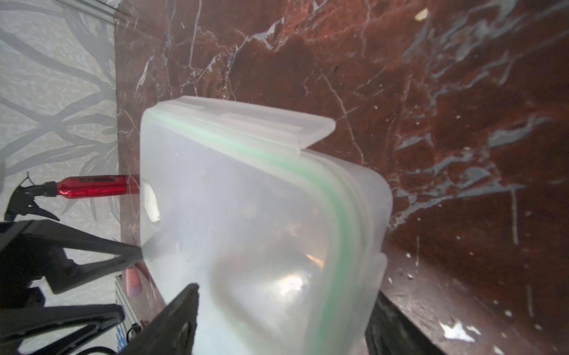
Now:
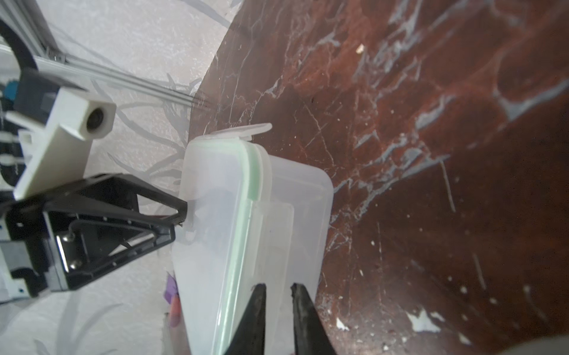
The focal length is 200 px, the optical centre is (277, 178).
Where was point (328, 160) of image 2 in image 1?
[356, 155]
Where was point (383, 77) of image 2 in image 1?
[451, 66]
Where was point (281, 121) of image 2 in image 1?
[282, 87]
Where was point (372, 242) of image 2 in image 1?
[408, 255]
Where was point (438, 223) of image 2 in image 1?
[493, 251]
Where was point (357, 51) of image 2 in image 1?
[417, 18]
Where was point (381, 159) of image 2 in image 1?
[433, 170]
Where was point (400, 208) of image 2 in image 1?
[449, 227]
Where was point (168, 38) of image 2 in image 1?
out of view
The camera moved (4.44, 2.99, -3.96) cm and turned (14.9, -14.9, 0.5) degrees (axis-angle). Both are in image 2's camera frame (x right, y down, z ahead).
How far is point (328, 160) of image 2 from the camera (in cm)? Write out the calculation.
In image 1: (356, 155)
Lens distortion: small
Without the rotation = (356, 155) rotated by (-14.9, 14.9, -0.5) degrees = (425, 207)
Disparity in x = 425 - 328 = 97 px
Pixels from centre = 425 - 277 = 148 px
Depth = (focal length * move right - pixels from centre * move ahead) / disparity = (200 * 4.44 - 148 * (-3.96)) / 97 = (888 - (-586.08)) / 97 = 1474.08 / 97 = 15.2 cm
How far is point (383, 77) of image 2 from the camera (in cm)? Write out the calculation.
In image 1: (451, 66)
Lens distortion: small, but non-square pixels can throw off triangulation
Depth by eye ~ 12.3 cm
